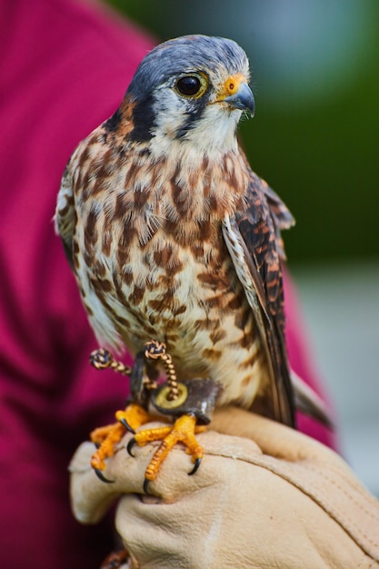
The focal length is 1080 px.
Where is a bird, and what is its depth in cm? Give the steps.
Position in the image: (182, 231)
Edges: (153, 49), (200, 456)
Size in the image = √((200 - 153)² + (456 - 49)²) = 410 px
Real size ≈ 13.5 cm
Depth = focal length · real size / size in the image = 1080 · 13.5 / 410 = 35.6 cm
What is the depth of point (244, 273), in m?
0.366
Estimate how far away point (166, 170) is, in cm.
34.4
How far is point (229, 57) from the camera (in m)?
0.318
